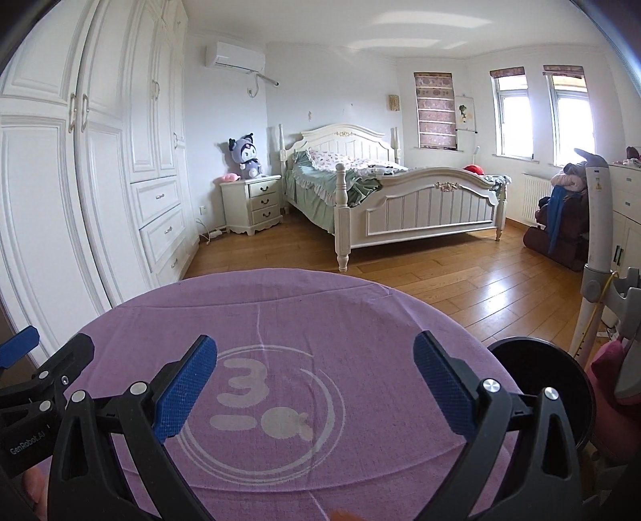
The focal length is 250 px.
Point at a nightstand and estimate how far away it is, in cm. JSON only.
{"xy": [252, 200], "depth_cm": 252.2}
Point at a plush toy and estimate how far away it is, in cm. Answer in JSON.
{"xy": [246, 156], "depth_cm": 258.8}
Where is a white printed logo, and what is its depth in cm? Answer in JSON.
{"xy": [281, 423], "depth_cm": 16.7}
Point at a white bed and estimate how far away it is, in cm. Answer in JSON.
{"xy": [401, 200], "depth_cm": 160.6}
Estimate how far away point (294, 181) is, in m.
2.76
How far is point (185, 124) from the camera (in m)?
1.98
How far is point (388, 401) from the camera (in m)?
0.18
